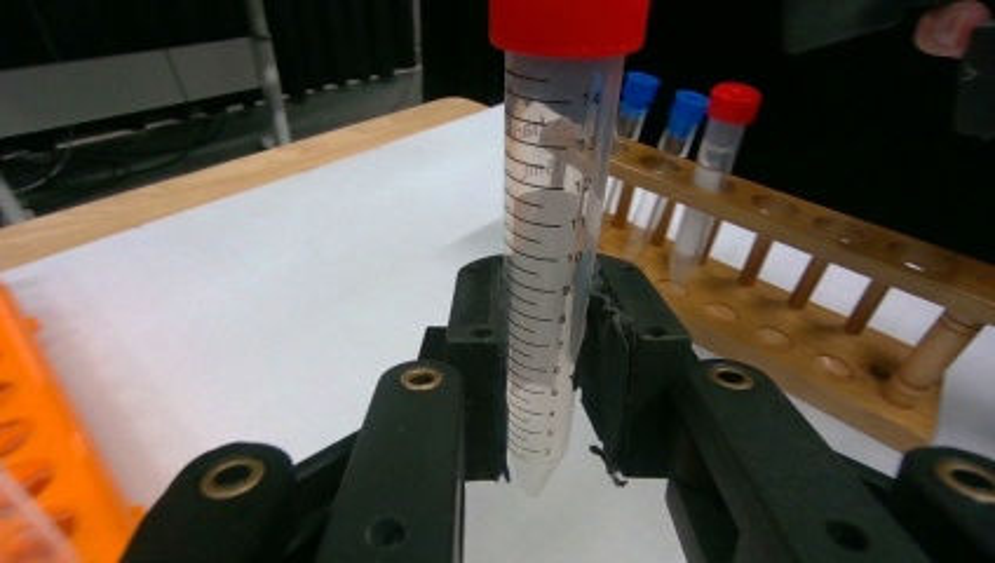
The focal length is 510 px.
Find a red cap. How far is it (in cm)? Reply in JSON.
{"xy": [547, 29], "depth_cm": 5.8}
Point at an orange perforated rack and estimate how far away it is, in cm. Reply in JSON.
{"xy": [52, 465], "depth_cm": 16.0}
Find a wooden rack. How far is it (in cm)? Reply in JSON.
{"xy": [864, 376], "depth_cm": 25.7}
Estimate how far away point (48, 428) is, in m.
0.170
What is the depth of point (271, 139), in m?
1.798
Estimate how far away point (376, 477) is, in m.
0.054
